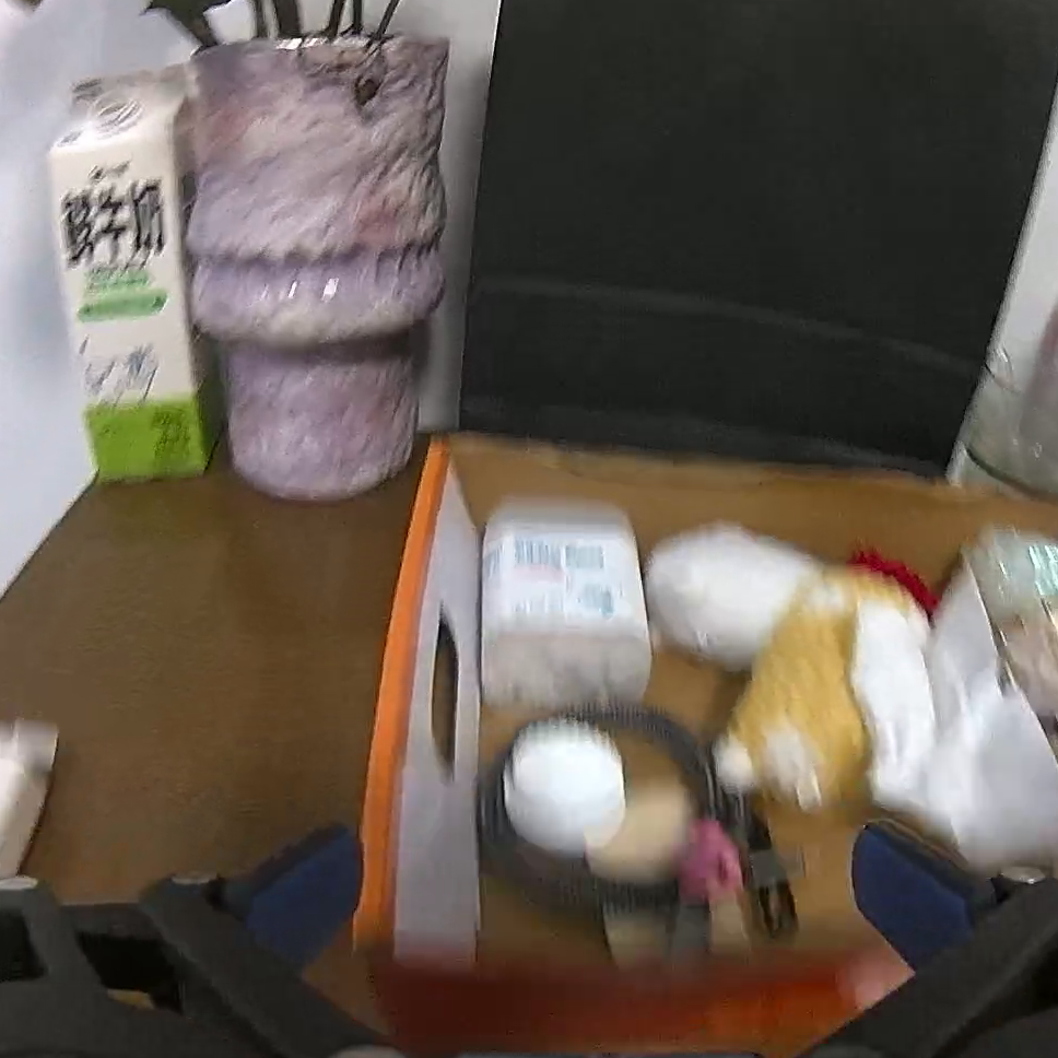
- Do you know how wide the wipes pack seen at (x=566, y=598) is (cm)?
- about 6 cm
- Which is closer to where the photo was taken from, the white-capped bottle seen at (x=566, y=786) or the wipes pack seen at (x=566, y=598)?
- the white-capped bottle
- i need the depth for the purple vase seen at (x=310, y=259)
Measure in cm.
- about 32 cm
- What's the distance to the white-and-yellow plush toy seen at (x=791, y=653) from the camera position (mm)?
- about 285 mm
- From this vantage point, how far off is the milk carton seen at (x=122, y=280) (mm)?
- about 340 mm
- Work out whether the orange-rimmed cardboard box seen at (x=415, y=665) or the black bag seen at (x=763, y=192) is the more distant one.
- the black bag
